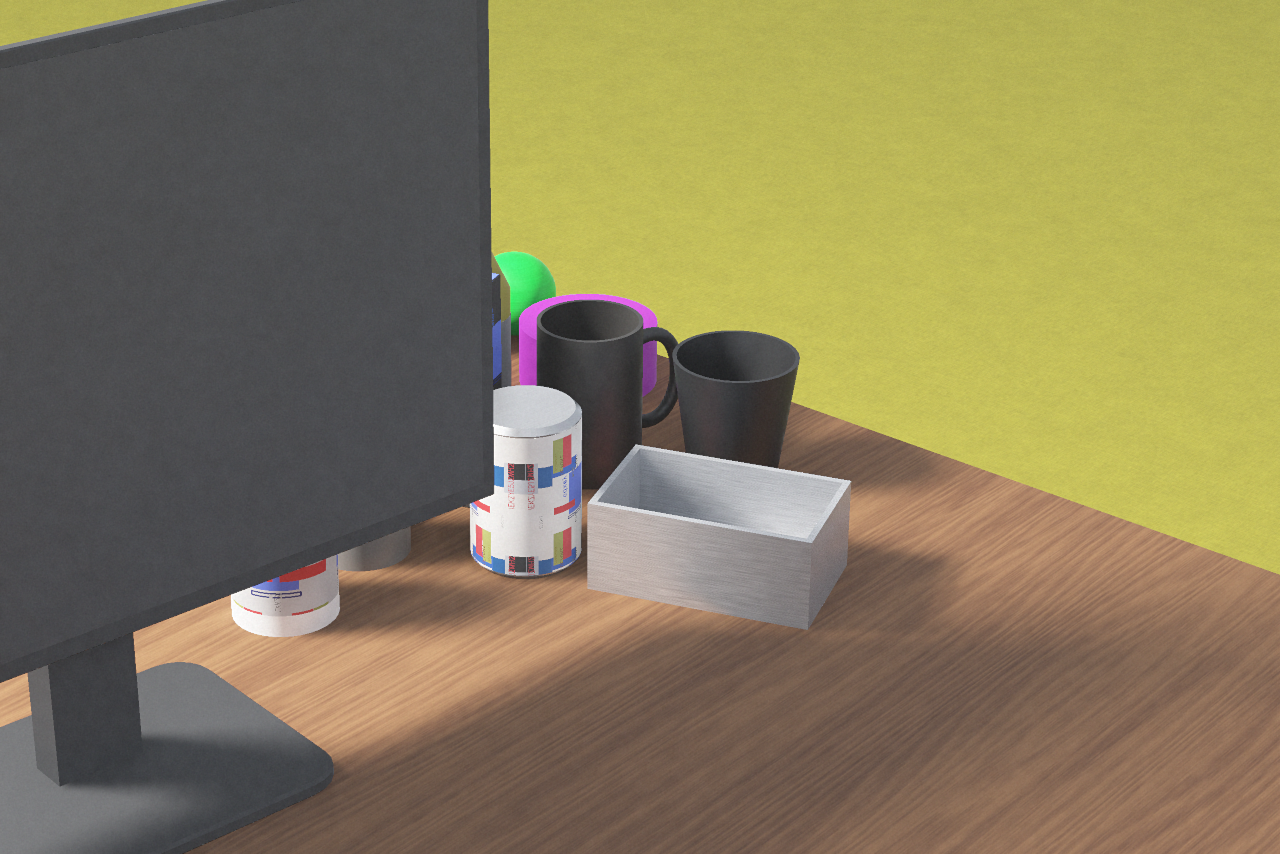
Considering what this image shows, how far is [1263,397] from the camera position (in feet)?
13.860

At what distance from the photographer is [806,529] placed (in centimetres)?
178.4

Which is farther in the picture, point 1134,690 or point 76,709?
point 1134,690

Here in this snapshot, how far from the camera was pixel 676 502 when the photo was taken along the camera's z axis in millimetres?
1810

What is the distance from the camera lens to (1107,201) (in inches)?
196.35

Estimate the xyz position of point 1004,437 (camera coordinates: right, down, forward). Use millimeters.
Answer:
(554, 16, 4084)

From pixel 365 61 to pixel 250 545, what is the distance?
0.286 metres

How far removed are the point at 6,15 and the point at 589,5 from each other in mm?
1291

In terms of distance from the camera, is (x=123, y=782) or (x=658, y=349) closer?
(x=123, y=782)

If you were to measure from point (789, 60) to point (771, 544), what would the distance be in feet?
13.502

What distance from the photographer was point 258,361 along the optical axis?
1504 millimetres

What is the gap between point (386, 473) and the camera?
1599 mm

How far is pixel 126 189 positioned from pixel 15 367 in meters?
0.109

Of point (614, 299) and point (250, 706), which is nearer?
point (250, 706)

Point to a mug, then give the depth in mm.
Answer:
[601,376], 1848 mm

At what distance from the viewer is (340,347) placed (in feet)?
5.056

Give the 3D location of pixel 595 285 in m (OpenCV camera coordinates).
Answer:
(-0.076, -0.242, 4.597)

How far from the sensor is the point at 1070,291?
4.599 metres

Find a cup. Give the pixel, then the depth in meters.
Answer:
(735, 394), 1.832 meters
